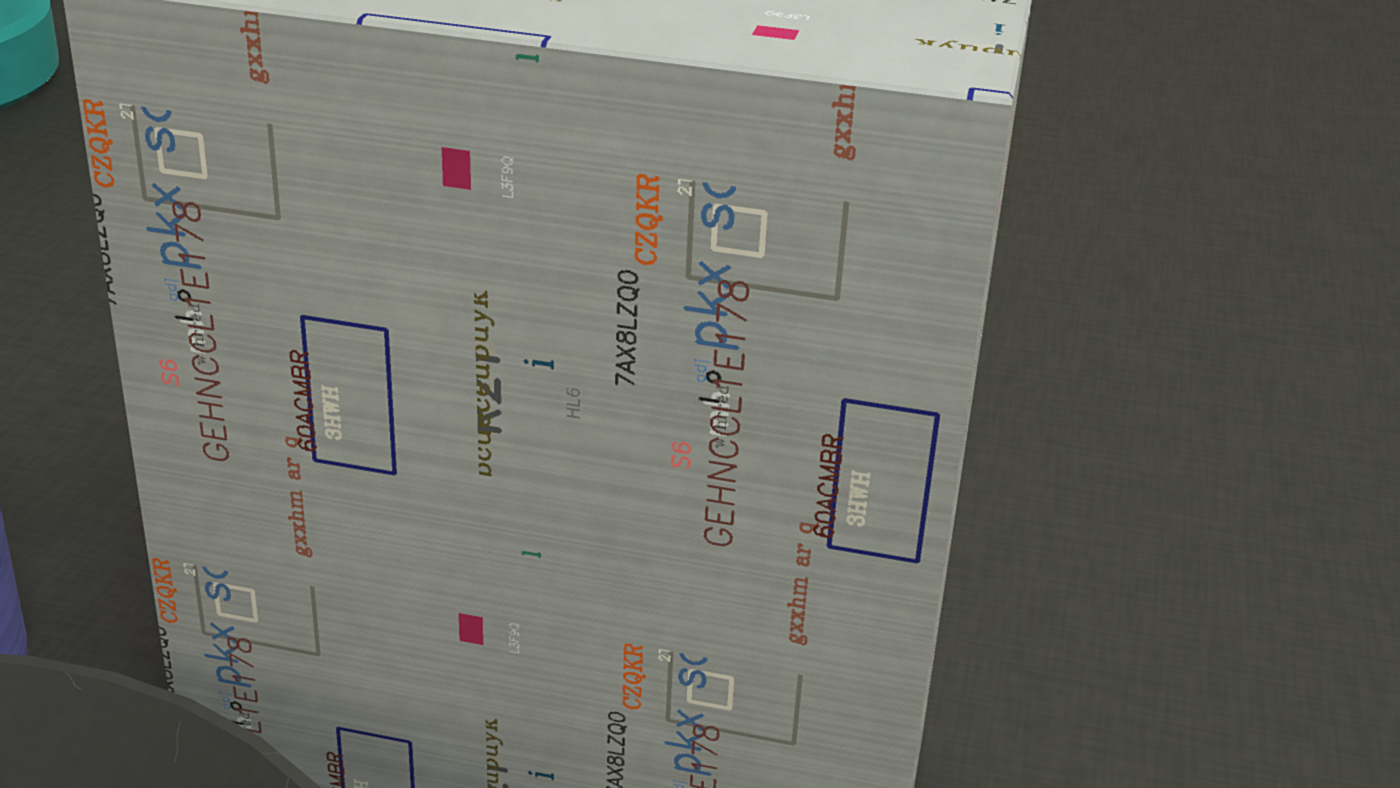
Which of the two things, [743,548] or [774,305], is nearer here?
[774,305]

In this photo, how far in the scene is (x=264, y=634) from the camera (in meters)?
0.39

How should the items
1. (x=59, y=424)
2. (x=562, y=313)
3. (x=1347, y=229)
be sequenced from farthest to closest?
(x=1347, y=229)
(x=59, y=424)
(x=562, y=313)

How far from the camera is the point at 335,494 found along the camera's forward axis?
0.37m

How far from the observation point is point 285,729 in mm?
406

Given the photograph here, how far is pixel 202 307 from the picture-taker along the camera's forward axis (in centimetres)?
34.9

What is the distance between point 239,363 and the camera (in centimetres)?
35.4

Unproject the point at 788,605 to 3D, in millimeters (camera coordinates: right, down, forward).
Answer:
(18, 43, 355)

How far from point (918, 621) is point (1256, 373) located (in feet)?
1.03

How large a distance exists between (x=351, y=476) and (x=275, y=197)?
0.06 metres

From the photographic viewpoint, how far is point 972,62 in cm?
30.5

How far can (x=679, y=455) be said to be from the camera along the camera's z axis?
13.45 inches

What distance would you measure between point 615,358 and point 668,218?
0.03m

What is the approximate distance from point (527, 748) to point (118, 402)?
24.6cm

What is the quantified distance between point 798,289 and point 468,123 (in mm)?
67

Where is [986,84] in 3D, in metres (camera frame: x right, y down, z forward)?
(0.049, -0.053, 0.296)

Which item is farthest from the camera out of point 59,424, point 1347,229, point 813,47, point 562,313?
point 1347,229

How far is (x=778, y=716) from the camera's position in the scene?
1.215 feet

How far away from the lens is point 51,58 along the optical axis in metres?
0.79

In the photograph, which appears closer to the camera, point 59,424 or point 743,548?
point 743,548

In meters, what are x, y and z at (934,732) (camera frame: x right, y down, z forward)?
(0.061, 0.088, 0.452)

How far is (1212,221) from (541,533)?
1.486 feet

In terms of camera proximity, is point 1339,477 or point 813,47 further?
point 1339,477
